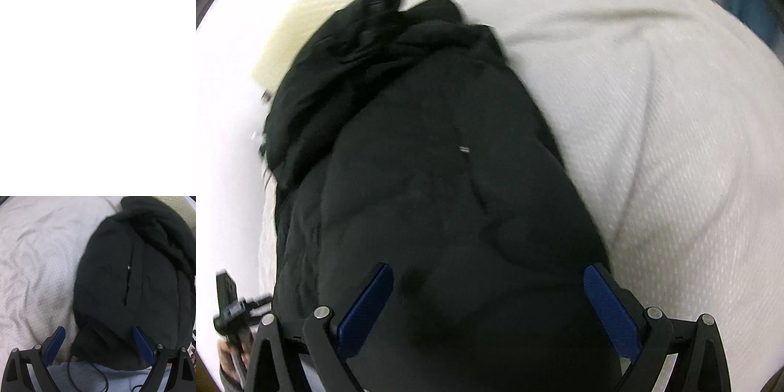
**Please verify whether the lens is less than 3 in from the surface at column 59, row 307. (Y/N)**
N

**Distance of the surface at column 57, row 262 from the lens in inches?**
Looks like 7.1 in.

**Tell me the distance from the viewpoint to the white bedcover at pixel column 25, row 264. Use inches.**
6.3 in from the camera.

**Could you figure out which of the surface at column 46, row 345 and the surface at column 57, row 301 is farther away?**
The surface at column 57, row 301 sits farther back.

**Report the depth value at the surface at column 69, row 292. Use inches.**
It's roughly 7.1 in from the lens.

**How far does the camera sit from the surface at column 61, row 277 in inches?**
7.1 in.

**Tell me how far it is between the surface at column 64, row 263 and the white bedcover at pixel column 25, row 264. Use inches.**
Roughly 3.9 in.

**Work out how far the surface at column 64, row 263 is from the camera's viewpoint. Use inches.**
Its depth is about 7.3 in.

